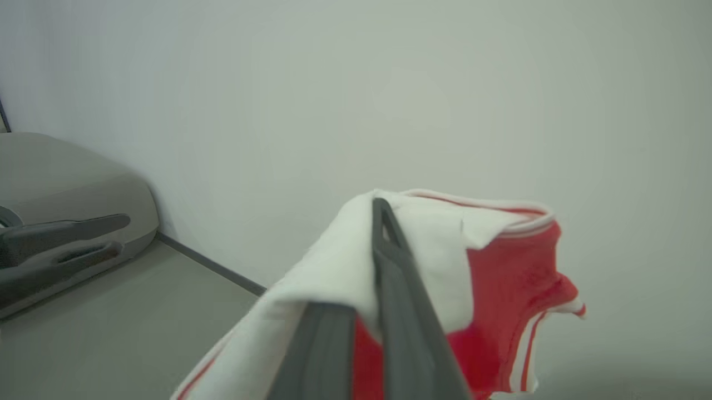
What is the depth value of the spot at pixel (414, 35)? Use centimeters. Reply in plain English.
The camera sees the spot at pixel (414, 35) at a depth of 41 cm.
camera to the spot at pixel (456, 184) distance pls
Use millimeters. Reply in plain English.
From the viewpoint of this photo, the spot at pixel (456, 184) is 443 mm away.
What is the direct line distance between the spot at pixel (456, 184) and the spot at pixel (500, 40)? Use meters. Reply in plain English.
The actual distance between the spot at pixel (456, 184) and the spot at pixel (500, 40) is close to 0.20 m.
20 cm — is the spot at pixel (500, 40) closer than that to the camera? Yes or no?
no
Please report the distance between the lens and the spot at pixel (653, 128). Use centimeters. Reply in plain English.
The camera is separated from the spot at pixel (653, 128) by 30 cm.
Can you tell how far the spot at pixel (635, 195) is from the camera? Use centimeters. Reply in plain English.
The spot at pixel (635, 195) is at a depth of 33 cm.
